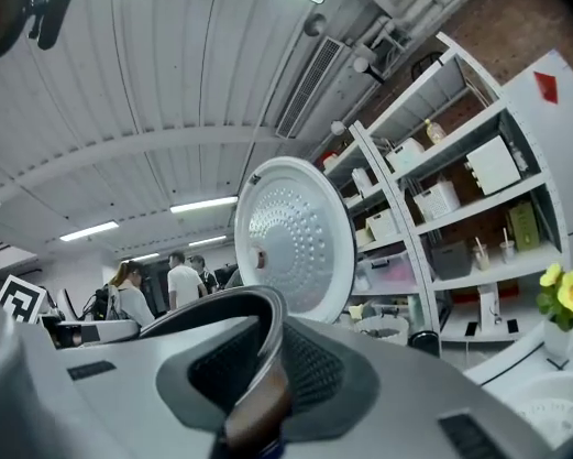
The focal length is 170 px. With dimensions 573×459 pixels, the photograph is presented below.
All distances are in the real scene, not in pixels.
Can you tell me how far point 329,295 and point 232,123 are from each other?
224.9 cm

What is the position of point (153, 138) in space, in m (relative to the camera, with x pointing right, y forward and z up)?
(-1.421, 1.361, 1.023)

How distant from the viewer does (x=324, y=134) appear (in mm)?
2126

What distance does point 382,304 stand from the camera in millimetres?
1335

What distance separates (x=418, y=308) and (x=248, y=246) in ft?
4.832

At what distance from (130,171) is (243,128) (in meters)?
1.662

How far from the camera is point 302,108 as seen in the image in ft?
5.245

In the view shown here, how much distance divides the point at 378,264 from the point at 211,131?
2204 mm

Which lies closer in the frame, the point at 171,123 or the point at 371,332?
the point at 371,332

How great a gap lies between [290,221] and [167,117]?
2.037m

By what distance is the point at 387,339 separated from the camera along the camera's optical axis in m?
0.875

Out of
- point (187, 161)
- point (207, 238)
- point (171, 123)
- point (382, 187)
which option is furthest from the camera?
point (207, 238)

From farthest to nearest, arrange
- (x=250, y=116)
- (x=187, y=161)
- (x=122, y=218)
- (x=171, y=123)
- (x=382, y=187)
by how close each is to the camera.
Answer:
1. (x=122, y=218)
2. (x=187, y=161)
3. (x=250, y=116)
4. (x=171, y=123)
5. (x=382, y=187)

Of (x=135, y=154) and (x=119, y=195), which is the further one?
(x=119, y=195)

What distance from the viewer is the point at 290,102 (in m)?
1.572

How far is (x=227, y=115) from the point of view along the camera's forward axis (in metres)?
1.644

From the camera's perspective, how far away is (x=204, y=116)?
5.002 ft

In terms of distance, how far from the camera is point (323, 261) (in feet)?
0.646

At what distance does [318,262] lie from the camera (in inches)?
8.04

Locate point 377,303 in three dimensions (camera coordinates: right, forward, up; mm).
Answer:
(868, 1393, -679)

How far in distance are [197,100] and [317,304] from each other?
2039 mm

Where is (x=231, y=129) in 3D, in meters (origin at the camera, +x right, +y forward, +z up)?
(-0.654, 1.812, 1.243)

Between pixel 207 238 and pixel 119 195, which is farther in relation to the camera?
pixel 207 238
